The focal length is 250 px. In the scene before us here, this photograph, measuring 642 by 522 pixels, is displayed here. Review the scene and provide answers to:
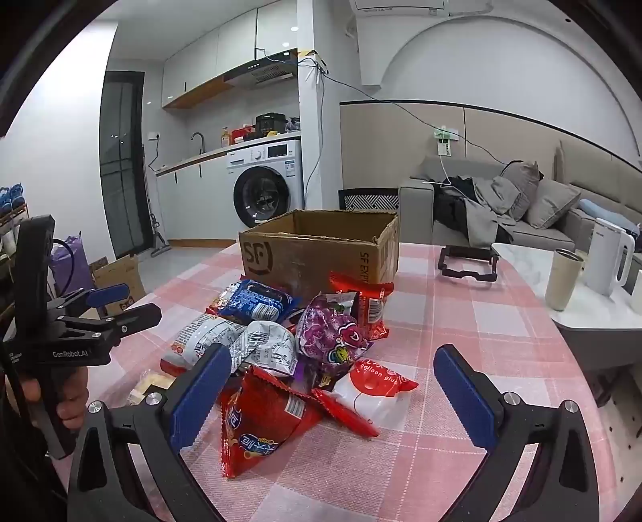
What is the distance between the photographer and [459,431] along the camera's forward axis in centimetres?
16.4

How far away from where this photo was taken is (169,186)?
7.142ft

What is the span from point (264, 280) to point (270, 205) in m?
1.701

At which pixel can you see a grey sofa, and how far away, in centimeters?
(541,237), 120.8 centimeters

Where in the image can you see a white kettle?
[606, 256]

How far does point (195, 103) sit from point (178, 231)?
165.9cm

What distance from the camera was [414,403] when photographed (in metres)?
0.201

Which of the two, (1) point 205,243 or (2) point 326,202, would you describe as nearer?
(2) point 326,202

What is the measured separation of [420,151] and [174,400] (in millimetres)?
2414

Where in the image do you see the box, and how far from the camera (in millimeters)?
[321,248], 297 millimeters

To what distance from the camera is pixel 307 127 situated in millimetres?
1592

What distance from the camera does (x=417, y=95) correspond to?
1.760 m

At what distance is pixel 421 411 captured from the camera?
19.2 centimetres

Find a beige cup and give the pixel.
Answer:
(564, 278)

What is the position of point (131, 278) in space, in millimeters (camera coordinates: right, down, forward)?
(-1358, 5, 1249)

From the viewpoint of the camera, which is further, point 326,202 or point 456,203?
point 326,202

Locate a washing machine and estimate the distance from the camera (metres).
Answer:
[265, 184], 1.818 metres

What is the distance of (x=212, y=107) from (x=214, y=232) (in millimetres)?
1565

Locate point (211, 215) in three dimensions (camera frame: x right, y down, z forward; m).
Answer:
(-1.180, -0.601, 2.132)

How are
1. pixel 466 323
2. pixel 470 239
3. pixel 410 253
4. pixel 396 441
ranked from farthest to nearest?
pixel 470 239, pixel 410 253, pixel 466 323, pixel 396 441

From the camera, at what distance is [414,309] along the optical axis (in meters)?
0.345

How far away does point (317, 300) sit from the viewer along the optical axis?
237 mm

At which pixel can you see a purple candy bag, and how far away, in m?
(329, 337), 0.223 m
